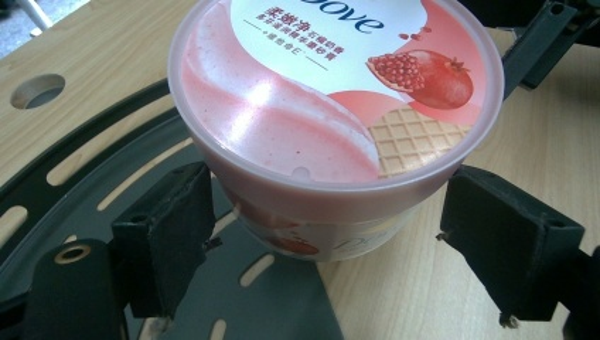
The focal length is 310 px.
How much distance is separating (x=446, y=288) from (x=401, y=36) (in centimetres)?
15.1

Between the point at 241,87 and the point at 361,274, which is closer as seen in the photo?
the point at 241,87

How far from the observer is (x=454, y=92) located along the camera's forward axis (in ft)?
0.247

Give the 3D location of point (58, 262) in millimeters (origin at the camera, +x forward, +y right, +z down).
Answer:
(62, -49, 19)

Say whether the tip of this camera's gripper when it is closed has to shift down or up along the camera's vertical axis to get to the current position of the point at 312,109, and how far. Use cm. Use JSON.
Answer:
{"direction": "up", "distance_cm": 2.2}

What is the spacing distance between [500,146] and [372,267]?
0.450 feet

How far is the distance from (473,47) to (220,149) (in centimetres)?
7.2

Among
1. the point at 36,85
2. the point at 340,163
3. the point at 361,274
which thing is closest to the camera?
the point at 340,163

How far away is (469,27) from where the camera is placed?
86 millimetres

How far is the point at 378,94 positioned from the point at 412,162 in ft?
0.064

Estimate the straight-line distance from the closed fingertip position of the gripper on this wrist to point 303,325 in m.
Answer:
0.096

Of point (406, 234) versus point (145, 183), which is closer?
point (406, 234)

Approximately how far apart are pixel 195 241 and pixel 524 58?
0.116 meters

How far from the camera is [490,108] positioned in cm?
7.4

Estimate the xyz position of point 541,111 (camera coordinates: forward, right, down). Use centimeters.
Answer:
(24.5, 19.4, -4.8)

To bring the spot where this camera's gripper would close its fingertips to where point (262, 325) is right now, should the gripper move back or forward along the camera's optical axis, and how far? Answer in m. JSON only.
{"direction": "forward", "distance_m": 0.057}

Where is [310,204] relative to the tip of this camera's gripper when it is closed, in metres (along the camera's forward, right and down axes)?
(-0.043, -0.007, 0.000)

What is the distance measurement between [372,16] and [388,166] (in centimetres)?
4.9

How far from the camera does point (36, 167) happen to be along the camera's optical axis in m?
0.197

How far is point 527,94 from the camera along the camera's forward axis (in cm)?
25.6

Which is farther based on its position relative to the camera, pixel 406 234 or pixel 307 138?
pixel 406 234

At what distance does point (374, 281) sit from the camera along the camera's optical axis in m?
0.181

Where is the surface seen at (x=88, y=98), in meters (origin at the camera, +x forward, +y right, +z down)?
(0.287, -0.199, -0.068)

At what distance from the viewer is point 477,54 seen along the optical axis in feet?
0.266

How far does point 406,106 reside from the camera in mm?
73

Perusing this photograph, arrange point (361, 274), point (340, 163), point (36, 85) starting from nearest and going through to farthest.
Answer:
point (340, 163), point (361, 274), point (36, 85)

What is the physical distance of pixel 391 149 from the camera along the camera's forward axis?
6.8 centimetres
